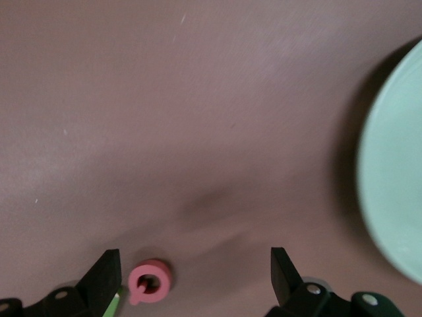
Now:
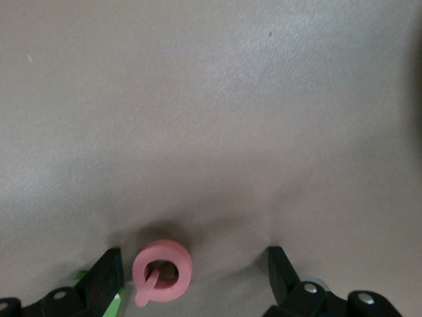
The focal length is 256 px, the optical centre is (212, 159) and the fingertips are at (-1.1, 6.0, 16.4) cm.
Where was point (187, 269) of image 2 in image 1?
[167, 281]
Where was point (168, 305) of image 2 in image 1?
[153, 305]
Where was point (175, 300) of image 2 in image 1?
[158, 301]
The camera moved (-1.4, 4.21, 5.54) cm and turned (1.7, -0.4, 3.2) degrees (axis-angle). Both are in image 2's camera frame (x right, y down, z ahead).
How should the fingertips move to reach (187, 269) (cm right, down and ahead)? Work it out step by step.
In image 1: (167, 281)
Lens distortion: small
Without the rotation = (167, 281) rotated by (-1.7, 0.4, -3.2) degrees = (175, 293)
Parallax in y = 293 - 269 = 24 px
Pixels from centre = 293 - 159 = 134 px
Depth = (focal length * move down - pixels from centre * move ahead) / parallax = (256 * 4.21 - 134 * 5.54) / 24 = (1077.76 - 742.36) / 24 = 335.4 / 24 = 14.0 cm
Right of the camera = (x - centre x) * depth / focal length = (187 - 212) * 14.0 / 256 = -1.4 cm
Down from the camera = (y - centre y) * depth / focal length = (269 - 159) * 14.0 / 256 = 6.0 cm
From the fingertips = (right, down, depth) - fingertips = (-1.4, 6.0, 14.0) - (-1.1, 6.0, 16.4) = (-0.3, 0.0, -2.4) cm
If I closed now, would that point be between the fingertips? yes
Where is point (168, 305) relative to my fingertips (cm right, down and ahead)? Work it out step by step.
In image 1: (153, 305)
Lens distortion: small
Without the rotation = (153, 305) rotated by (-1.7, 0.4, -3.2) degrees = (162, 318)
Parallax in y = 318 - 305 = 13 px
Pixels from centre = 318 - 159 = 159 px
Depth = (focal length * move down - pixels from centre * move ahead) / parallax = (256 * 4.21 - 159 * 5.54) / 13 = (1077.76 - 880.86) / 13 = 196.9 / 13 = 15.1 cm
Right of the camera = (x - centre x) * depth / focal length = (168 - 212) * 15.1 / 256 = -2.6 cm
Down from the camera = (y - centre y) * depth / focal length = (305 - 159) * 15.1 / 256 = 8.6 cm
From the fingertips = (right, down, depth) - fingertips = (-2.6, 8.6, 15.1) - (-1.1, 6.0, 16.4) = (-1.5, 2.6, -1.3) cm
If I closed now, would that point be between the fingertips? no
